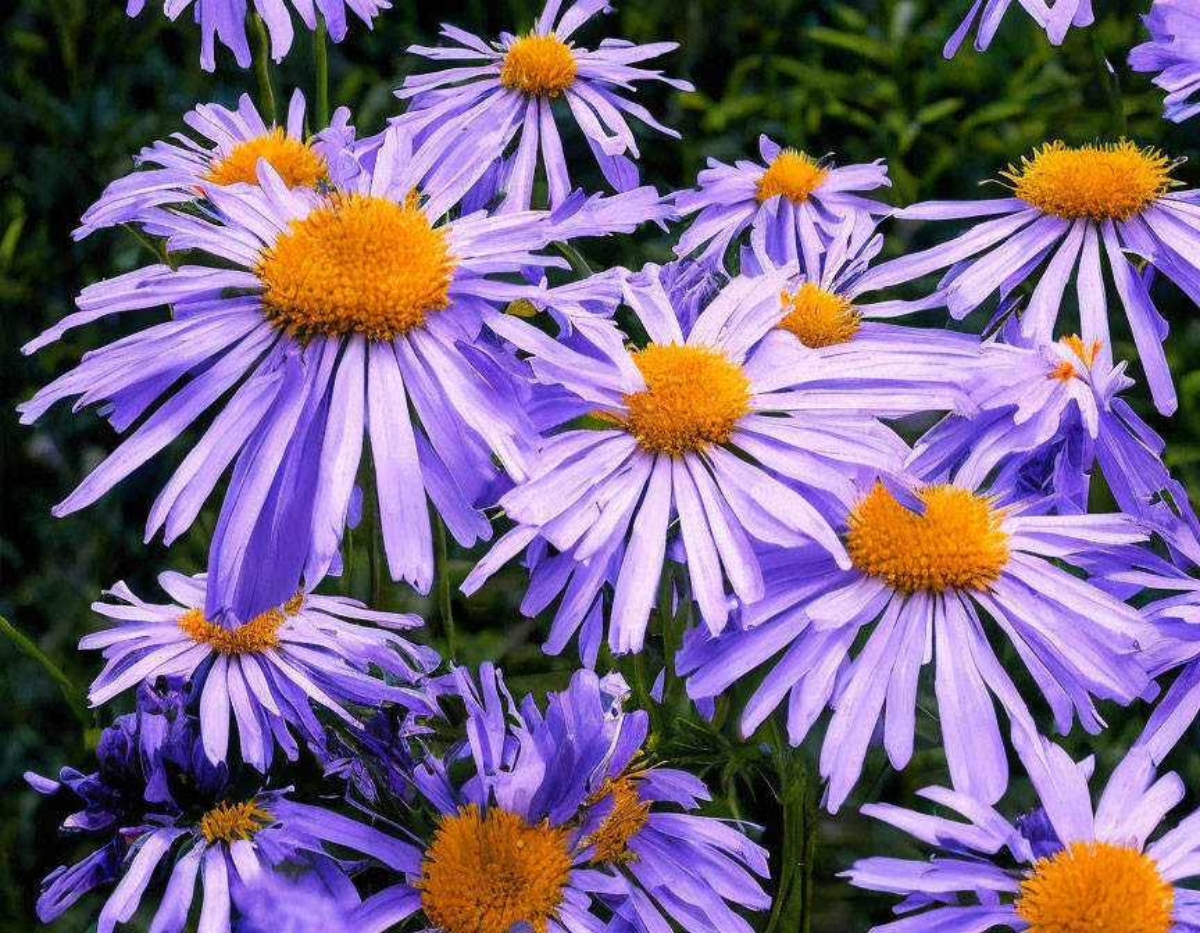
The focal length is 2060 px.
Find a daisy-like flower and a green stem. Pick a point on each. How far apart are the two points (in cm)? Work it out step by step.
Daisy-like flower: at (321, 368), depth ≈ 15.2 cm
Green stem: at (443, 585), depth ≈ 18.3 cm
Gap across the image ≈ 1.9 cm
Depth gap = 18.3 - 15.2 = 3.1 cm
Distance = sqrt(gap across the image^2 + depth gap^2) = sqrt(1.9^2 + 3.1^2) = 3.6 cm
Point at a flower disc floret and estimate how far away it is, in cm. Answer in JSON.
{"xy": [356, 270], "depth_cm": 15.3}
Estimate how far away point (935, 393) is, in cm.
15.1
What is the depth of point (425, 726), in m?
0.166
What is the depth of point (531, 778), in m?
0.151
